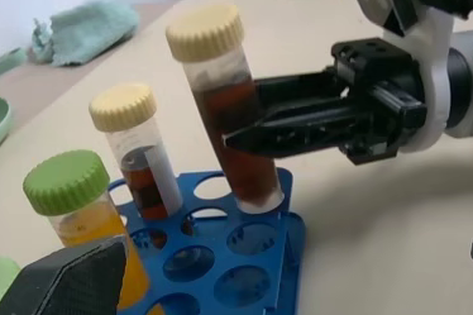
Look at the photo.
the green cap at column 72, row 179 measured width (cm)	3.2
